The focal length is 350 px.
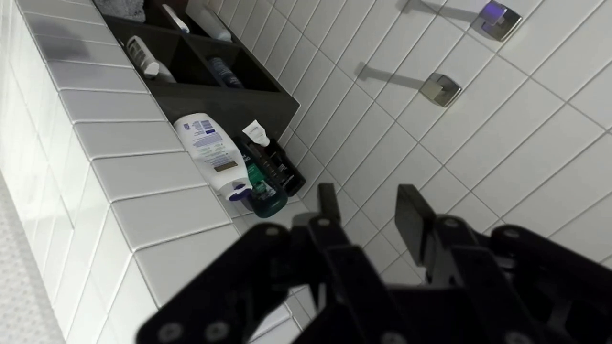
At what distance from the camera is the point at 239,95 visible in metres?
0.85

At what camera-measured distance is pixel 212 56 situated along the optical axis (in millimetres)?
1042

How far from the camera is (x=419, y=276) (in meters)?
0.81

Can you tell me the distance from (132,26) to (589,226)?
1.04 m

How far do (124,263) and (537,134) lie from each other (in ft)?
2.26

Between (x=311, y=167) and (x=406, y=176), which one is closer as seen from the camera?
(x=406, y=176)

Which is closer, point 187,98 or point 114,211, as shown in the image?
point 114,211

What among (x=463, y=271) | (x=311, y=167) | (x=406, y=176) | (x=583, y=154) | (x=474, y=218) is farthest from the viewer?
(x=311, y=167)

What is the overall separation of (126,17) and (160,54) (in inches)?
6.89

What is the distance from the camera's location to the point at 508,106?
65.8 cm

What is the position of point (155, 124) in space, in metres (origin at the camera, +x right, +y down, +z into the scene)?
(-0.250, -0.078, 0.581)

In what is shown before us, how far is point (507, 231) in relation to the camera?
12.1 cm

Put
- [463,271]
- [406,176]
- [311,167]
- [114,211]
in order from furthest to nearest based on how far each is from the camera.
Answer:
[311,167] > [406,176] > [114,211] > [463,271]

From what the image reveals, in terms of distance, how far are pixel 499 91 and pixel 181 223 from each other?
61.0cm

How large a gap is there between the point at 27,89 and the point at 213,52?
20.59 inches

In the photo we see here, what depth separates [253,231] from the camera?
0.12m

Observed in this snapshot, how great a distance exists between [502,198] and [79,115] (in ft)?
2.44

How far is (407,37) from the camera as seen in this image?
2.554 feet

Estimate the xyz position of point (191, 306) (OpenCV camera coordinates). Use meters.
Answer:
(-0.028, 0.033, 0.086)

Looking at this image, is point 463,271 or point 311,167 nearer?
point 463,271

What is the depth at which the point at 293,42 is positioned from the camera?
39.23 inches

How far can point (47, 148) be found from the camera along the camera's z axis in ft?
1.84

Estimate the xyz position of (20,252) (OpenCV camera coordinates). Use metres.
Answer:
(-0.267, 0.075, 0.327)
